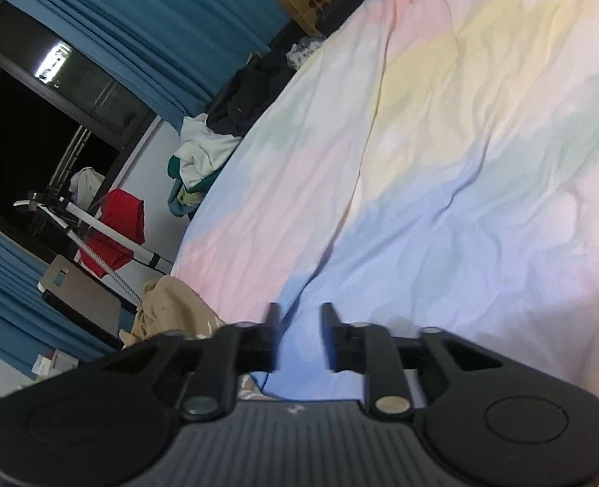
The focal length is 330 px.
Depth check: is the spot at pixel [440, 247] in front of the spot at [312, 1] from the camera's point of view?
Yes
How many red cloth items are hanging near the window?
There is one red cloth item hanging near the window.
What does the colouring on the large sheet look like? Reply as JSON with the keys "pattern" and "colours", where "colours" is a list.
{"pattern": "soft blended patches", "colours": ["pink", "yellow", "blue", "green", "white"]}
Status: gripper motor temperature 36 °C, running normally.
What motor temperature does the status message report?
The status message reports a motor temperature of 36 °C.
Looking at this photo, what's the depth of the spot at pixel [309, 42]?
115.5 cm
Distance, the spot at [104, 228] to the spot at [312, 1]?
125.0 cm
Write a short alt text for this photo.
Gripper above a pastel bed sheet, with clothes nearby
